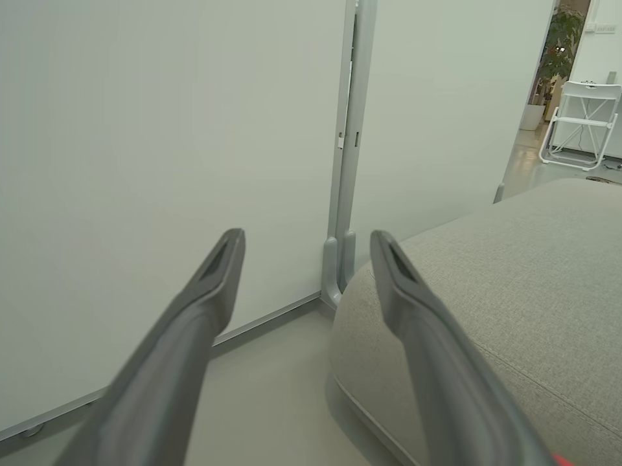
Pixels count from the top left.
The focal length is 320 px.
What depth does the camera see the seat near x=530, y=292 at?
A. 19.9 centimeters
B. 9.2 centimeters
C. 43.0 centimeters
C.
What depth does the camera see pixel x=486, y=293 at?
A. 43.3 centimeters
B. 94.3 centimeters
A.
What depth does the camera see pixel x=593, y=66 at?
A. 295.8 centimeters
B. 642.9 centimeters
A.
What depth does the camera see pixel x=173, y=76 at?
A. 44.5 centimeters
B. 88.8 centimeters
A.
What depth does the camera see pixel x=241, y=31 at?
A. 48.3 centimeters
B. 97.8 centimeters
A.
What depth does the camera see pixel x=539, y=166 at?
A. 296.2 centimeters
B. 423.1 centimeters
A.
